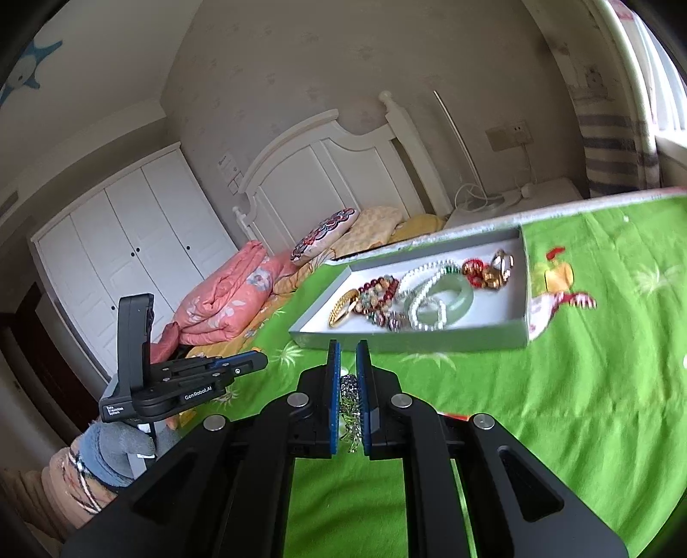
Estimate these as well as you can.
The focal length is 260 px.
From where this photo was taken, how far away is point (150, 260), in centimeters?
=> ~179.7 cm
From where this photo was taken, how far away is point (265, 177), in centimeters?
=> ~151.9 cm
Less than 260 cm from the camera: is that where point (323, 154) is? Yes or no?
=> yes
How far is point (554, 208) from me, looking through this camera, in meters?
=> ~0.302 m
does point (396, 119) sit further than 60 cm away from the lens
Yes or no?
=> yes
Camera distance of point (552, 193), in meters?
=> ~0.633 m
